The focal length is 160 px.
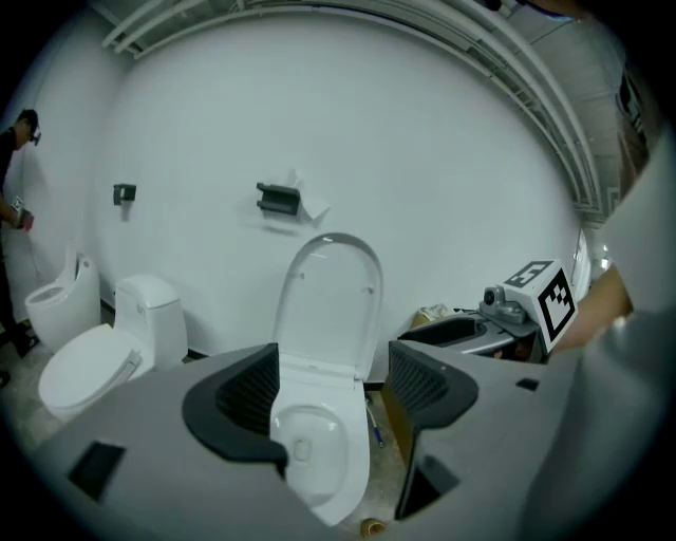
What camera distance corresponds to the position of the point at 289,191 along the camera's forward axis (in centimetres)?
58.6

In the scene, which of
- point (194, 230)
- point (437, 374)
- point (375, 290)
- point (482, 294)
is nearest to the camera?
point (437, 374)

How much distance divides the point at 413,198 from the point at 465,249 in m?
0.454

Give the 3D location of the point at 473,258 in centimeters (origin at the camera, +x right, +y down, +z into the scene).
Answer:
(84.3, -6.1, 80.7)

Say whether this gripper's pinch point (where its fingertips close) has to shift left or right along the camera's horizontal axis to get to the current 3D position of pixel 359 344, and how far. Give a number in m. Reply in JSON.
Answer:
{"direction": "right", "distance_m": 0.080}

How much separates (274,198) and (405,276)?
2.430 ft

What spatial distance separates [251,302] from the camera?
0.759 m

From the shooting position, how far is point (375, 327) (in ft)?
1.877

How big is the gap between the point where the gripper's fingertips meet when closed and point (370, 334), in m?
0.525

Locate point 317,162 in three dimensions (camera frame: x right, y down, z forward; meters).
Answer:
(-0.092, -0.487, 0.649)

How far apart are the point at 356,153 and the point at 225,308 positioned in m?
1.040

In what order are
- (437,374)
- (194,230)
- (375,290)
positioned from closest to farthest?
1. (437,374)
2. (375,290)
3. (194,230)

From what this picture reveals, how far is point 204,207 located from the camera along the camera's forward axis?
2.106 ft

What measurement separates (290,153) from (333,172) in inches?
8.66

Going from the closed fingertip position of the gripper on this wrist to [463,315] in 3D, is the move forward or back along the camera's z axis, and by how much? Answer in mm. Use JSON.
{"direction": "forward", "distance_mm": 76}

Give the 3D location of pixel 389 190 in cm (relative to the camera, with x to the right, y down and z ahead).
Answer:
(24.8, -37.2, 69.9)

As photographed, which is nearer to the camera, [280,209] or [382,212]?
[280,209]

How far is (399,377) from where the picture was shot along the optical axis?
7.4 centimetres

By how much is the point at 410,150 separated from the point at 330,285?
77.8 cm

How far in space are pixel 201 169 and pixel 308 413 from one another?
119.0 cm

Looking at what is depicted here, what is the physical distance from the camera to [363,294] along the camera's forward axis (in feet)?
1.934

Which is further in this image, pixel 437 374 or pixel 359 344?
pixel 359 344

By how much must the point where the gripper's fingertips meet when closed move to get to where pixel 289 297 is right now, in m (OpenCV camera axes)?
(-0.184, 0.055, 0.461)

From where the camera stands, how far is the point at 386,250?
29.92 inches

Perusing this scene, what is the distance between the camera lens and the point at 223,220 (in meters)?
0.667

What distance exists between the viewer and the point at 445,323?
0.184 metres
